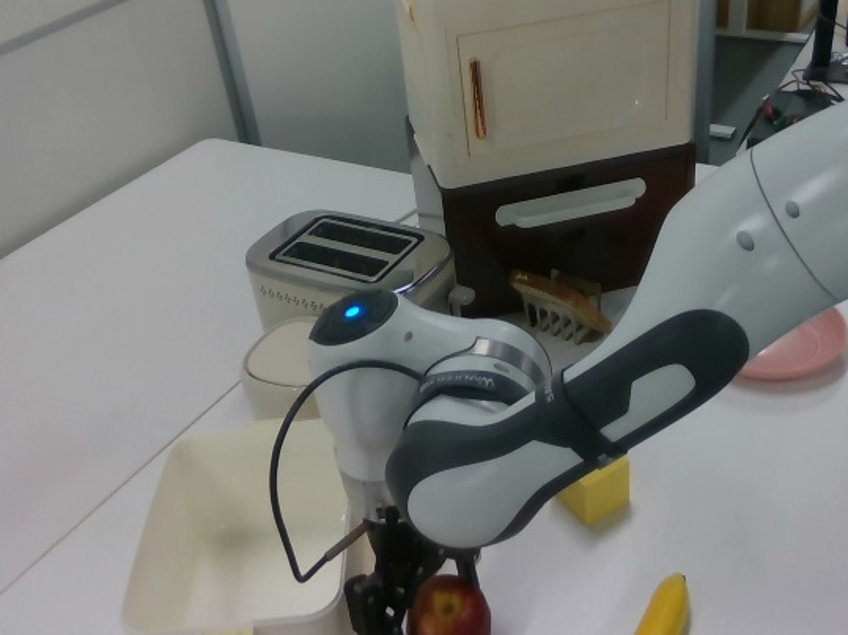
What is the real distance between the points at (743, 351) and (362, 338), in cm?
25.9
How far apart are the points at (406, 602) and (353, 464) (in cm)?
16.5
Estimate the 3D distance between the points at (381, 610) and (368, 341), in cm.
29.8
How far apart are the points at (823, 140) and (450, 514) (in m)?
0.320
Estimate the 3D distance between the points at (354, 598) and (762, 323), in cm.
43.1
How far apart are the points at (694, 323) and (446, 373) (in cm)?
19.3
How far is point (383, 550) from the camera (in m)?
0.788
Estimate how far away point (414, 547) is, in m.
0.778
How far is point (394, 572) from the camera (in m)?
0.802
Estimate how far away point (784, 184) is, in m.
0.549
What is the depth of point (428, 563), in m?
0.831
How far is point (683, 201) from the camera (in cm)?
60.8
